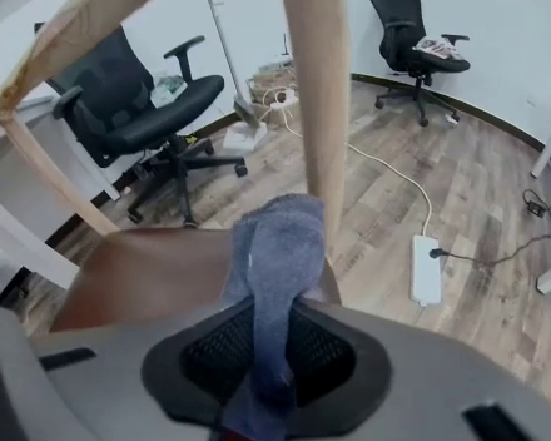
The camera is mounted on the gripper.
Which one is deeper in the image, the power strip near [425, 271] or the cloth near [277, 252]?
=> The power strip
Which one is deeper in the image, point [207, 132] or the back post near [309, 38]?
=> Point [207, 132]
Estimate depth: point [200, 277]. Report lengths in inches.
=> 7.4 inches
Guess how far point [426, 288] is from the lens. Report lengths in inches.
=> 18.3 inches
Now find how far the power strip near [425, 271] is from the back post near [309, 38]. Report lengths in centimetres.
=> 67.4 centimetres
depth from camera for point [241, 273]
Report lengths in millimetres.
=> 103 millimetres
